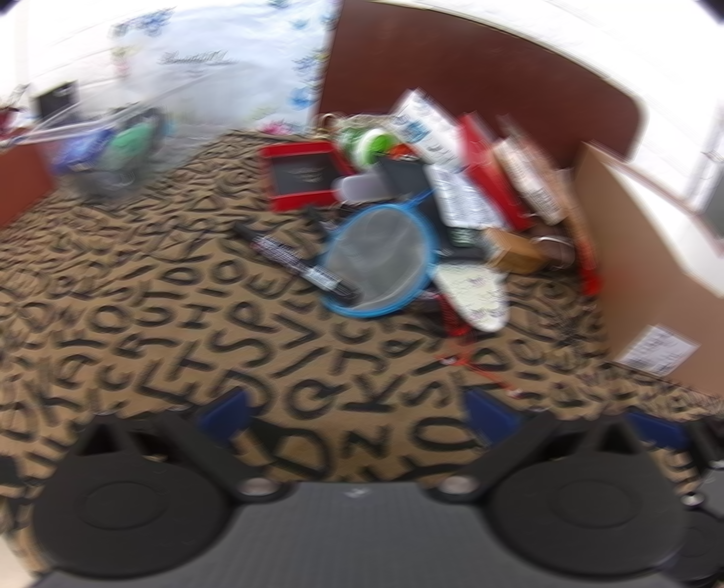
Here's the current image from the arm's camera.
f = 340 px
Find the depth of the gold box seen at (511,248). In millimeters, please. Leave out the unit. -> 262
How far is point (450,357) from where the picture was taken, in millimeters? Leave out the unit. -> 225
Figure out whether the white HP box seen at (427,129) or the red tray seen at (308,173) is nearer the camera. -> white HP box
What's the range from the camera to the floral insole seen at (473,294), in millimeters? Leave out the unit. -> 240
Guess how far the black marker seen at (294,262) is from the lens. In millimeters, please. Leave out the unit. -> 248
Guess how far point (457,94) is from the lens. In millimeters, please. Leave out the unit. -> 374
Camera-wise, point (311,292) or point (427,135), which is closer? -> point (311,292)
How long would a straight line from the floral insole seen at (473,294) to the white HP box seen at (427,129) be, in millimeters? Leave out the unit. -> 173
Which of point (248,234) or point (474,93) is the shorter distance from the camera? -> point (248,234)
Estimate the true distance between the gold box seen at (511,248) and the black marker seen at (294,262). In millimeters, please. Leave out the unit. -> 179
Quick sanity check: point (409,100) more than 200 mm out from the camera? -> Yes
